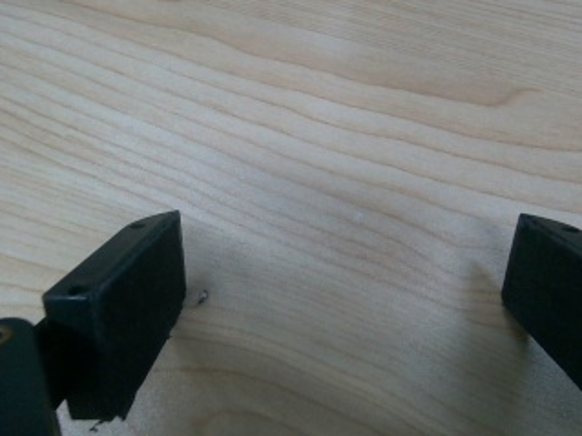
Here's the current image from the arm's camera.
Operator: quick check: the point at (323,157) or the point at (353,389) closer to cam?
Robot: point at (353,389)
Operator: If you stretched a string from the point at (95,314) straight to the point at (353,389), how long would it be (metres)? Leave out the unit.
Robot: 0.061
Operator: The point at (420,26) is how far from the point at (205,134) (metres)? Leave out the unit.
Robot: 0.090
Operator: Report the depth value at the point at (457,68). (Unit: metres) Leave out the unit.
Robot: 0.136
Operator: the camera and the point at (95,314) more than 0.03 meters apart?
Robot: yes
